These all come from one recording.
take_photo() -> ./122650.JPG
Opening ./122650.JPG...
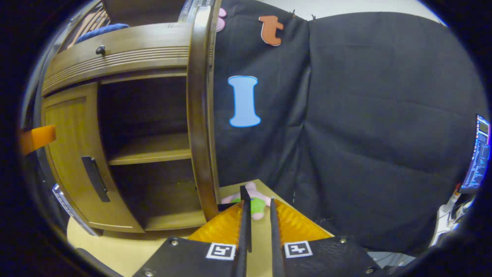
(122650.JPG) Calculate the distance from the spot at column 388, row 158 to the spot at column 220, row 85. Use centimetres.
90.8

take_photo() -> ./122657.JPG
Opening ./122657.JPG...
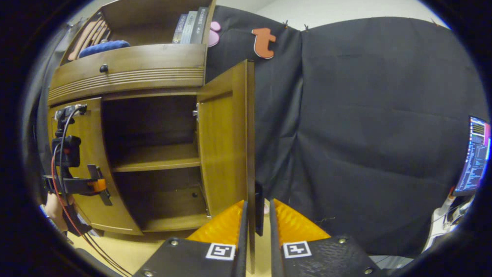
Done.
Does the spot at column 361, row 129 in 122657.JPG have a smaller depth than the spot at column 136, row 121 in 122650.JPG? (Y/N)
N

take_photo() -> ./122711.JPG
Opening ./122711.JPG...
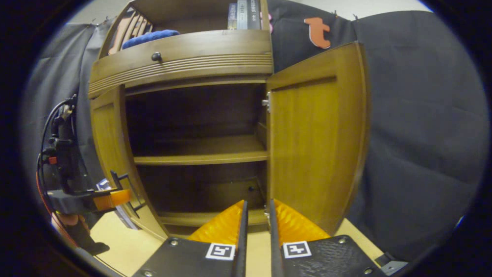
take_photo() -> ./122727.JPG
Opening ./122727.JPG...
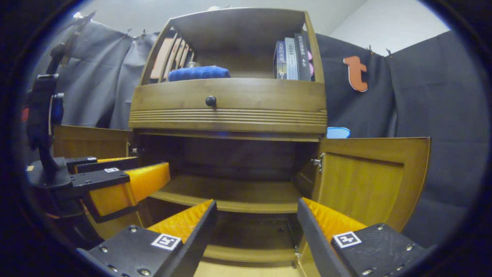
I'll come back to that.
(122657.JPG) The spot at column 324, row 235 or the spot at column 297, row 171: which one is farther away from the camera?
spot at column 297, row 171

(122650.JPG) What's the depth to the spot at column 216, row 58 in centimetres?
70.4

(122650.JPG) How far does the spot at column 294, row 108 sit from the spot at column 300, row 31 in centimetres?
63.3

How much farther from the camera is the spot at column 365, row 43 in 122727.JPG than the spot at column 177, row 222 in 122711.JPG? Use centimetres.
27.9

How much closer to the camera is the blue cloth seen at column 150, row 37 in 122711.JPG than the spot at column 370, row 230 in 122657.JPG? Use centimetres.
18.9

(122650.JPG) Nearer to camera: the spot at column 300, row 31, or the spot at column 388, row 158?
spot at column 388, row 158

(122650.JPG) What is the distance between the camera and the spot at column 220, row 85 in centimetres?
75.0

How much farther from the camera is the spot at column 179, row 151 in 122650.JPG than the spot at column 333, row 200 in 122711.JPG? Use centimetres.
22.1

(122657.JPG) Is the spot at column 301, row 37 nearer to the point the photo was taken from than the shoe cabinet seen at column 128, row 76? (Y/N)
N

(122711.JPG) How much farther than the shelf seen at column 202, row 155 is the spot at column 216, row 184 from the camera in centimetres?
35.2

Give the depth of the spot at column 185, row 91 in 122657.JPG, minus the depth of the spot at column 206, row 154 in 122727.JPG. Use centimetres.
-30.7

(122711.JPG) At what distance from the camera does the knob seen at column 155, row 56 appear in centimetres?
27.1

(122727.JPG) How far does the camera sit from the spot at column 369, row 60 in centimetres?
69.4

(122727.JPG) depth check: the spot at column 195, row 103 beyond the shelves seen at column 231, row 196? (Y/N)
N

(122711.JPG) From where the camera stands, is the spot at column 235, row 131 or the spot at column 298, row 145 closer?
spot at column 298, row 145

